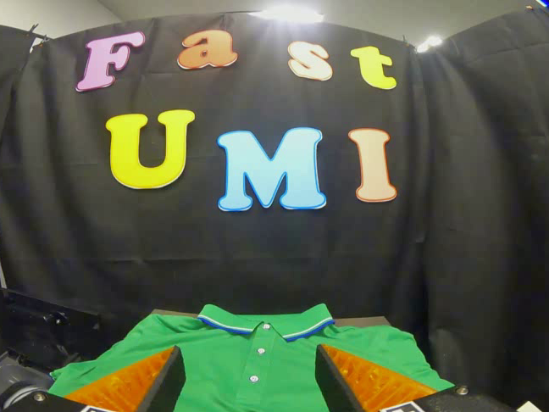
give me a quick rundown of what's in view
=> A green polo shirt is laid out in front of a black cloth backdrop, with two gripper fingers with orange parts reaching in from the bottom. Colorful letters on the backdrop spell "Fast UMI", and bright lights show above it.
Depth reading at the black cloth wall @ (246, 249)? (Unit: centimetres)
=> 91
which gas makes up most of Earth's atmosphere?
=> nitrogen
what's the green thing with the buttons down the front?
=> a polo shirt
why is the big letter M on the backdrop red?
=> The M isn't red, it's light blue.
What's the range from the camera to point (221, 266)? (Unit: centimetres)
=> 89
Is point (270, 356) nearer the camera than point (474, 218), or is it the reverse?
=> point (270, 356)
